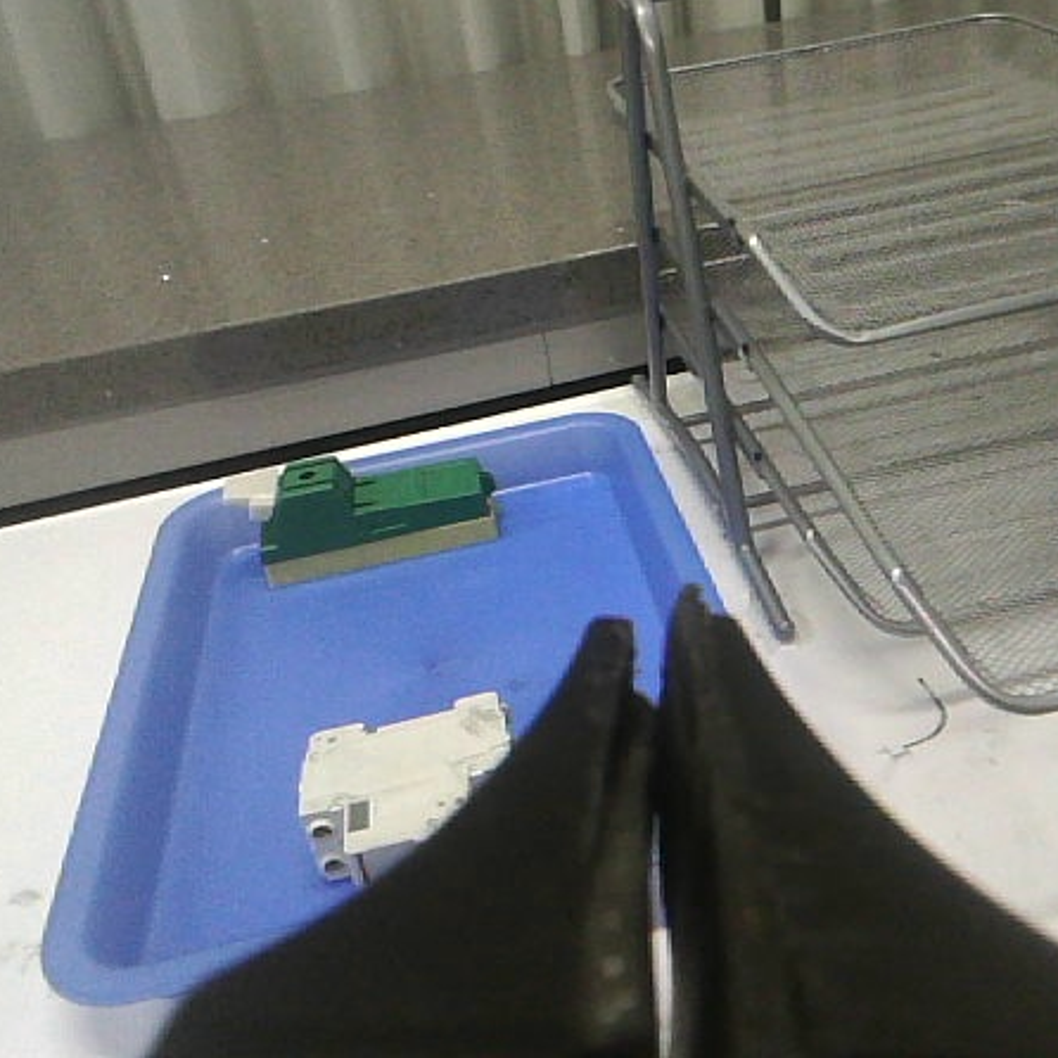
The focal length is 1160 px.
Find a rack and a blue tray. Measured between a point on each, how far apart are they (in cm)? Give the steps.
Rack: at (947, 250), depth: about 49.2 cm
Blue tray: at (188, 869), depth: about 44.1 cm
Offset in the image plane: about 38.4 cm
Depth offset = 49.2 - 44.1 = 5.1 cm
Total distance = sqrt(offset in the image plane^2 + depth offset^2) = sqrt(38.4^2 + 5.1^2) = 38.7 cm
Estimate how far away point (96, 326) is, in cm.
69.9
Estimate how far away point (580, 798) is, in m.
0.082
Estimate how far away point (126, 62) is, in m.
1.144
